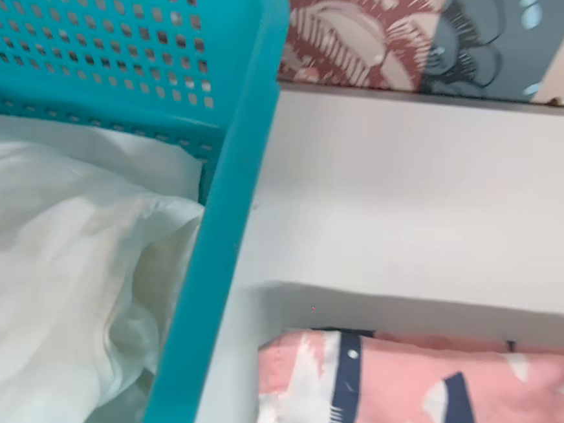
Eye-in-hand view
- z offset point (446, 371) from point (55, 363) (centimeters): 5
- z offset point (346, 104) from point (249, 418) (centimeters): 5
- estimated depth of point (209, 411) (centimeters): 25
- depth of point (400, 112) (centimeters): 29
- point (230, 350) depth from viewpoint (centimeters): 25
- d(point (446, 371), point (55, 363)) (centimeters): 18
